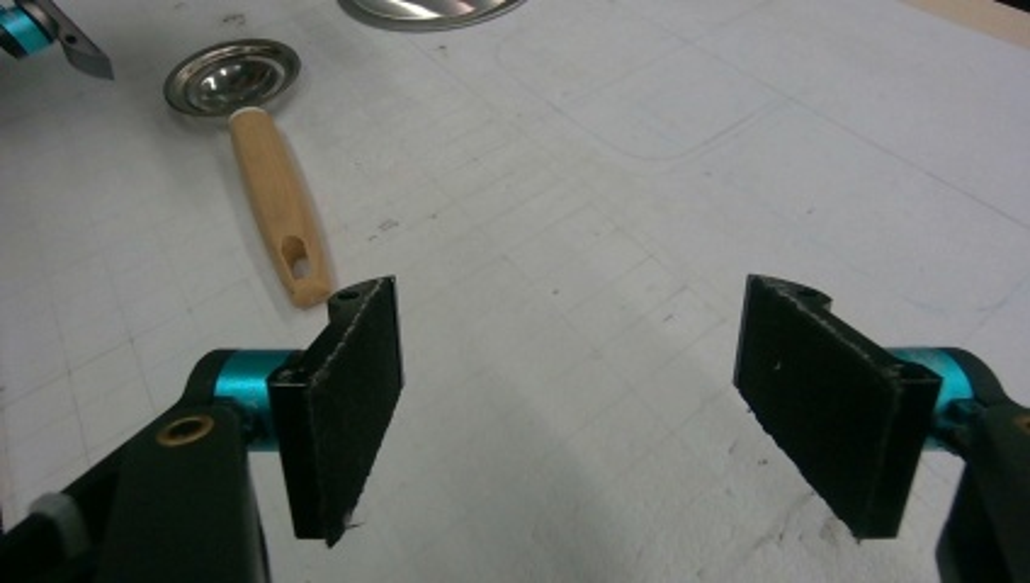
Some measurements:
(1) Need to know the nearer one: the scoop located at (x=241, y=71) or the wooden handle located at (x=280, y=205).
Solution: The wooden handle.
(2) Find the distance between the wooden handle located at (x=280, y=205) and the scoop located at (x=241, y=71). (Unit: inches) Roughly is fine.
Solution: Around 5 inches, point to point.
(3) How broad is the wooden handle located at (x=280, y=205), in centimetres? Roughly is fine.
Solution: Maybe 2 centimetres.
